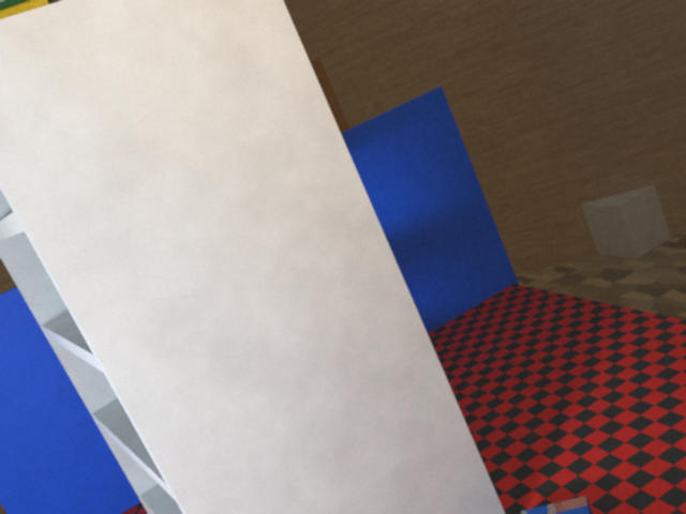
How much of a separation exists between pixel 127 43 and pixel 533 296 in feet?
3.36

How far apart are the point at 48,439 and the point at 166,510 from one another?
1.482 ft

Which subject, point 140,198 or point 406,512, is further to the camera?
point 406,512

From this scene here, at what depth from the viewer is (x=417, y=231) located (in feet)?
4.63

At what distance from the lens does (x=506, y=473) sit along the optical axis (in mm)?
895

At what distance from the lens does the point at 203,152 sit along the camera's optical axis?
23.82 inches

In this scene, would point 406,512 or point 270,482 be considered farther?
point 406,512

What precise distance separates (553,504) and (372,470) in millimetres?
226

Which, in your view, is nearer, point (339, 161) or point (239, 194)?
point (239, 194)

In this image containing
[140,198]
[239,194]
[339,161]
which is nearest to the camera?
[140,198]

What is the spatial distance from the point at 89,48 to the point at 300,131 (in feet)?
0.64

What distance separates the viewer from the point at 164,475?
0.58 m

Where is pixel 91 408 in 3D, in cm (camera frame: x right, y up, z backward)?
(-32.6, -19.7, -90.1)

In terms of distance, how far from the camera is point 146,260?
0.58 m

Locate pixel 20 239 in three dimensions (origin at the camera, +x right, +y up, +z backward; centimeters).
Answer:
(-40.0, 2.2, -86.0)

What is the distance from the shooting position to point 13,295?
1.17m

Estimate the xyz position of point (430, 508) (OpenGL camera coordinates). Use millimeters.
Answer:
(91, -263, -726)

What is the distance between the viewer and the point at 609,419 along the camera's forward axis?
91.2cm

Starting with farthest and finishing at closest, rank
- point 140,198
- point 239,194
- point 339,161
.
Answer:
point 339,161, point 239,194, point 140,198

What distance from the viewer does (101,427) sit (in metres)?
0.91

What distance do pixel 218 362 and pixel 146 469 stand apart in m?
0.16

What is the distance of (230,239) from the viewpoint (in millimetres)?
617

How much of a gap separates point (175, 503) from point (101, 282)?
16.56 inches
